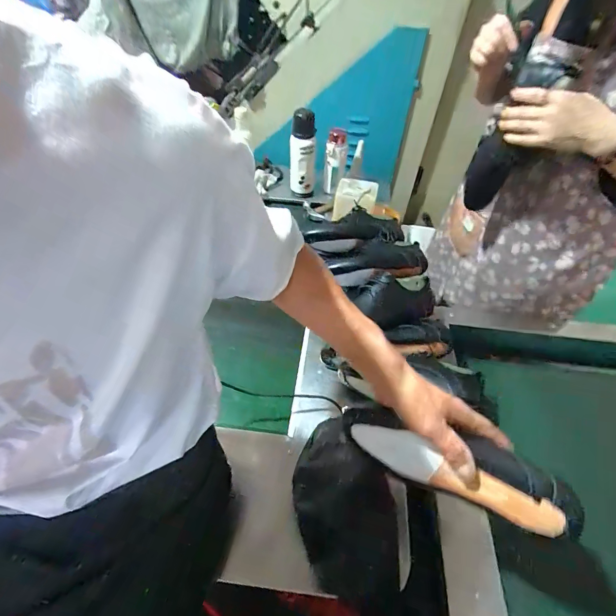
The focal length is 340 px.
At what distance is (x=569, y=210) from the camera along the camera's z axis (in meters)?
0.66

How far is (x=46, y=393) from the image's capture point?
22.4 centimetres

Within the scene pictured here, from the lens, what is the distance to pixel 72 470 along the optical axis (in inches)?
11.88

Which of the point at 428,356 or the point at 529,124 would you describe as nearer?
the point at 529,124

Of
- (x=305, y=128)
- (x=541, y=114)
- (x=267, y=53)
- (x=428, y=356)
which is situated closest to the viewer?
(x=541, y=114)

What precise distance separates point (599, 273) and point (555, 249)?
4.70 inches

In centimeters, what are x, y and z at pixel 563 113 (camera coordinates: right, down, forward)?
(38.4, -29.3, 51.6)

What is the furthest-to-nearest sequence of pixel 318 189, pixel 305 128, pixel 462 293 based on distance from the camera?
pixel 318 189 > pixel 305 128 > pixel 462 293

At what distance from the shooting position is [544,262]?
715 mm

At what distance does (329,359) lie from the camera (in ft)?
2.27

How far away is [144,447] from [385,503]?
14.95 inches

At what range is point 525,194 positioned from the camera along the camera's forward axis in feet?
2.27

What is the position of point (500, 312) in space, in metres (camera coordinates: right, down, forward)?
(0.468, 0.010, 0.834)

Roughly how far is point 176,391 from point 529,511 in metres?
0.39

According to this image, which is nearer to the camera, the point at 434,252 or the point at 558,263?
the point at 558,263

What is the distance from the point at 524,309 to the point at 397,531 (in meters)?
0.57

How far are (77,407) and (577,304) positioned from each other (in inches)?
36.91

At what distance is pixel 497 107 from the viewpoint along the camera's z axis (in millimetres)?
827

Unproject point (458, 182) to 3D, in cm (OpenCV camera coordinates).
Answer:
(51.3, -43.0, 117.5)

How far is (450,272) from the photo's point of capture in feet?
3.18

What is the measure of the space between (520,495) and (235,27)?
1.48m

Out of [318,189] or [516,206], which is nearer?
[516,206]

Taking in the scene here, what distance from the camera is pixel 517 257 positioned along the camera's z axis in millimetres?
743
